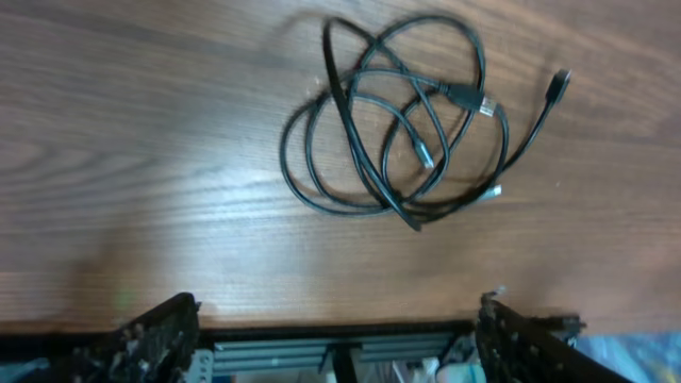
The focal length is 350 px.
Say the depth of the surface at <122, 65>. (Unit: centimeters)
approximately 21.8cm

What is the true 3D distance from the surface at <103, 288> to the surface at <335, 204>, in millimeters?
approximately 226mm

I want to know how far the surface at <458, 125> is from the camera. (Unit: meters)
approximately 0.299m

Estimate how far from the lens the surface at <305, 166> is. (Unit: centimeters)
approximately 28.9cm

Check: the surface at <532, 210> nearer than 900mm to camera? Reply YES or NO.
YES

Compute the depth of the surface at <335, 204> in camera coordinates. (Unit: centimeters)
approximately 31.9cm

